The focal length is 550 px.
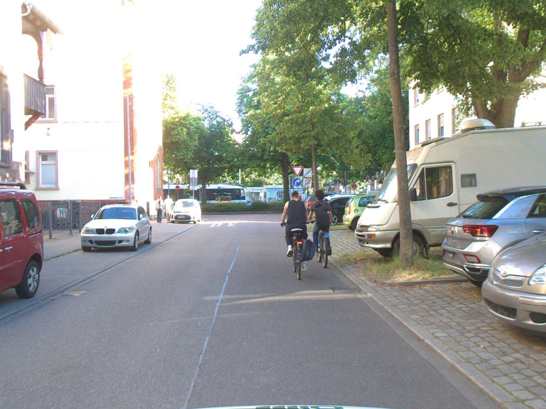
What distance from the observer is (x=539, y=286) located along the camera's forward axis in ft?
17.9

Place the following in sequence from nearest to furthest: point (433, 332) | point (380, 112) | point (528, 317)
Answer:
point (528, 317) → point (433, 332) → point (380, 112)

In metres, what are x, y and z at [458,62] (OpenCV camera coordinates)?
(3.69, -2.69, 10.94)

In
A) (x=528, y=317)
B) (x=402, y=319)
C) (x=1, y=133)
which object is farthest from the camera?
(x=1, y=133)

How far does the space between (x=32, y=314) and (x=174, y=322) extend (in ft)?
8.53

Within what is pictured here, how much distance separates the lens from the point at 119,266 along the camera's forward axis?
45.4 feet

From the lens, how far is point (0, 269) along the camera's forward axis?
807 centimetres

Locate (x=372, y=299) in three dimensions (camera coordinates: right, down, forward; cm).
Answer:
(160, 147, 890)

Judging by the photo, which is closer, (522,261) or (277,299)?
(522,261)

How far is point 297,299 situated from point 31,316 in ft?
13.0

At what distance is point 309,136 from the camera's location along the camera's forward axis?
23814 mm

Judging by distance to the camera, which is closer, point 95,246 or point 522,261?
point 522,261

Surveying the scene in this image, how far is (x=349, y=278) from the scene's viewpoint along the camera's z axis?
36.8ft

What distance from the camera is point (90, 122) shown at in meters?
34.3

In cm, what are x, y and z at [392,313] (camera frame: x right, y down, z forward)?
(170, 147, 785)

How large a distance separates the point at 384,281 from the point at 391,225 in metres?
2.47

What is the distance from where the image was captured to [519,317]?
5.77 meters

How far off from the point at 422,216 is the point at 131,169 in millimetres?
23017

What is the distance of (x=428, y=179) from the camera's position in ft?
46.7

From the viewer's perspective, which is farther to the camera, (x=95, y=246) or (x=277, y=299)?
(x=95, y=246)

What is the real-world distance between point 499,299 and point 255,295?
13.8 ft

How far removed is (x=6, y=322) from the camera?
7.73m

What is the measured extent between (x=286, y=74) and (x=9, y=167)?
976cm
